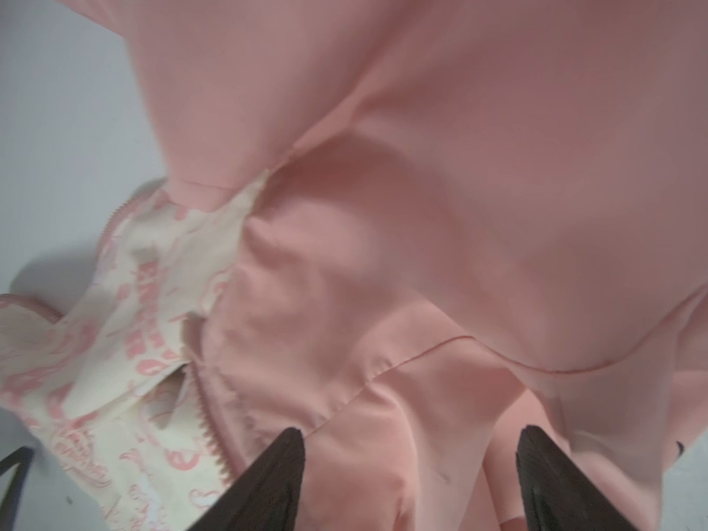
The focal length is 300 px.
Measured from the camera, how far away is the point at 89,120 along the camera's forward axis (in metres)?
0.251

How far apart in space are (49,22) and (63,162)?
0.303ft

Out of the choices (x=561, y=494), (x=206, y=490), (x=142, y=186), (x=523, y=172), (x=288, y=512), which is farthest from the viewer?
(x=142, y=186)

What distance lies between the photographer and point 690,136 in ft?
0.284

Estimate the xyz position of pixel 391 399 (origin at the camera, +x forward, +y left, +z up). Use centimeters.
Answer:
(12.6, -1.7, -5.5)

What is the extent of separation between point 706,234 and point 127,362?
25.3 cm

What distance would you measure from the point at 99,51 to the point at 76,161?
0.080 meters

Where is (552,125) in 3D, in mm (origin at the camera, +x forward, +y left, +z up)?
(105, -76, 50)

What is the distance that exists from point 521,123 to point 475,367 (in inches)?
3.71

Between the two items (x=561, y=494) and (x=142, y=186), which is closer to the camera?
(x=561, y=494)

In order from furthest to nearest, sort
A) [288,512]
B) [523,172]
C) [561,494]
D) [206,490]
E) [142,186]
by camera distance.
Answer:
[142,186] → [206,490] → [523,172] → [288,512] → [561,494]

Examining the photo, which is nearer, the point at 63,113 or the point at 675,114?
the point at 675,114

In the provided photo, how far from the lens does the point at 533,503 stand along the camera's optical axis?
74 mm

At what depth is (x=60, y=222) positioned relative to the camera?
0.288m

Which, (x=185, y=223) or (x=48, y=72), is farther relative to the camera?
(x=48, y=72)

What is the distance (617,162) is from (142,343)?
0.219m

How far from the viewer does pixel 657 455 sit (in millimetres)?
92

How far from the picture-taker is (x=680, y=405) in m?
0.096

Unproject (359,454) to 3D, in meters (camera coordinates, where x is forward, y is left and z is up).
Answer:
(0.134, -0.003, -0.081)

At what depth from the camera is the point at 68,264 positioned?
29.1 centimetres

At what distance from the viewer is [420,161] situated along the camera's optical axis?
0.399 feet

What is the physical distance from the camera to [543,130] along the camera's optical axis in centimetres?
10.6

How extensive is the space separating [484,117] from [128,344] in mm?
197
